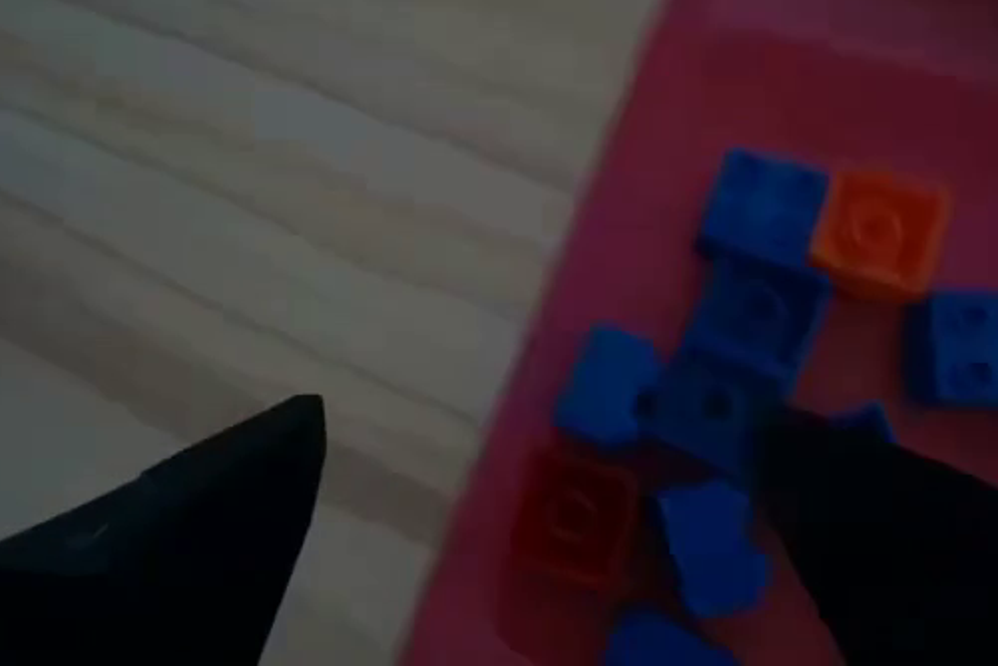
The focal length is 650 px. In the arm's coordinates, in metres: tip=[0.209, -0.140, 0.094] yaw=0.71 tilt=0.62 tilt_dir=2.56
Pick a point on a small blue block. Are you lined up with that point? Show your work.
Small blue block: at (618, 365)
Spot straight below the gripper: (575, 438)
Error right in the image ≈ 0.013 m
Error up in the image ≈ 0.020 m
Image right, in the arm's axes = (cos(yaw), sin(yaw)) = (cos(0.71), sin(0.71)) = (0.758, 0.652)
Image up, in the arm's axes = (-sin(yaw), cos(yaw)) = (-0.652, 0.758)
Move = error right × image right + error up × image up = 0.013 × (0.758, 0.652) + 0.020 × (-0.652, 0.758) = (-0.003, 0.024) m
Goal = tip + move = (0.209, -0.140) + (-0.003, 0.024) = (0.206, -0.116) m
Distance to move = √((-0.003)² + 0.024²) = 0.024 m
Lined up (within 0.02 m)? 0.024 ≥ 0.02, so no
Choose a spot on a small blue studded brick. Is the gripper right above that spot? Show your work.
Small blue studded brick: at (763, 306)
Spot straight below the gripper: (575, 438)
Error right in the image ≈ 0.057 m
Error up in the image ≈ 0.039 m
Image right, in the arm's axes = (cos(yaw), sin(yaw)) = (cos(0.71), sin(0.71)) = (0.758, 0.652)
Image up, in the arm's axes = (-sin(yaw), cos(yaw)) = (-0.652, 0.758)
Move = error right × image right + error up × image up = 0.057 × (0.758, 0.652) + 0.039 × (-0.652, 0.758) = (0.018, 0.067) m
Goal = tip + move = (0.209, -0.140) + (0.018, 0.067) = (0.227, -0.073) m
Distance to move = √(0.018² + 0.067²) = 0.069 m
Lined up (within 0.02 m)? 0.069 ≥ 0.02, so no
